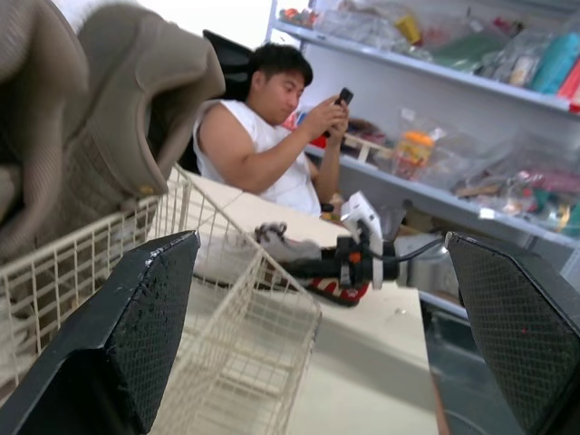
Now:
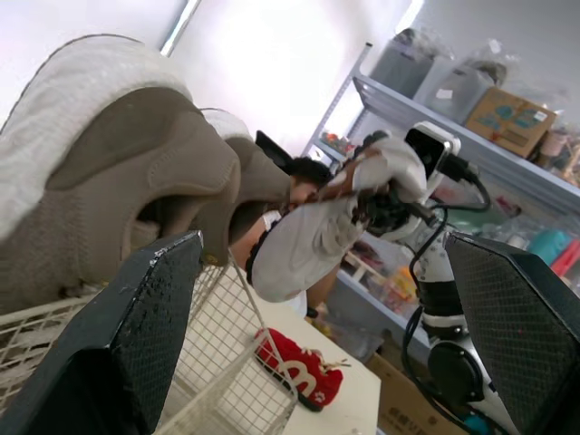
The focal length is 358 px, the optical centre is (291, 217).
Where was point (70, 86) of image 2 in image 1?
out of view
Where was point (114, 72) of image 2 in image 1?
out of view
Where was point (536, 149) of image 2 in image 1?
out of view
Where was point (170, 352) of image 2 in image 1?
on the gripper
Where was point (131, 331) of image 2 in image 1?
on the gripper
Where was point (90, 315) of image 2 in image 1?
on the gripper
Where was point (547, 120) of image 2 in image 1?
out of view
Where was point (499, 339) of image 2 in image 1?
on the gripper
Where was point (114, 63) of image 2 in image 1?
out of view
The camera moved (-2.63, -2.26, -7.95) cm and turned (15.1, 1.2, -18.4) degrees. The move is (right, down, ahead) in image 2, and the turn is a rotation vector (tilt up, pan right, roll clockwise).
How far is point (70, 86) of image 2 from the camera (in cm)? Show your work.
In image 1: out of view, so can't triangulate
Depth by eye ≈ 17.3 cm
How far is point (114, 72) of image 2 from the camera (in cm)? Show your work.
In image 1: out of view, so can't triangulate
Depth by eye ≈ 17.7 cm
